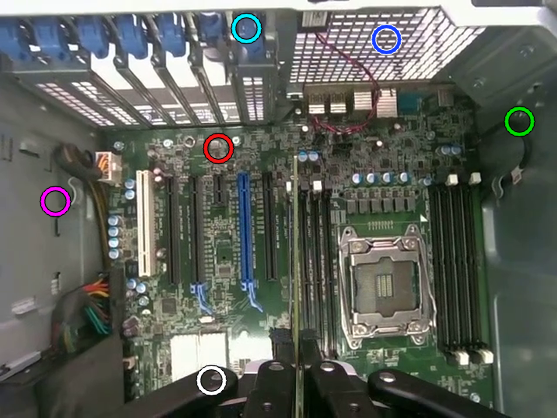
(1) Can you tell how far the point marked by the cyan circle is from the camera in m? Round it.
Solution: 0.17 metres
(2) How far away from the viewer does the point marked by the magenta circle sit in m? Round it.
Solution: 0.23 metres
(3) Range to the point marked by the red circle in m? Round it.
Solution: 0.30 metres
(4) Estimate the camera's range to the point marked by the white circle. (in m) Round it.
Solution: 0.09 metres
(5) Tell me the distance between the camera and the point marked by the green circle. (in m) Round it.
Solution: 0.25 metres
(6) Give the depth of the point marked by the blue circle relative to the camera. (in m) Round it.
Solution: 0.21 metres
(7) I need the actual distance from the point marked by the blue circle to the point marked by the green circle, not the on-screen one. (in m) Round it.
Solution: 0.13 metres
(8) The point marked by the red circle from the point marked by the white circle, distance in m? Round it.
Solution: 0.23 metres
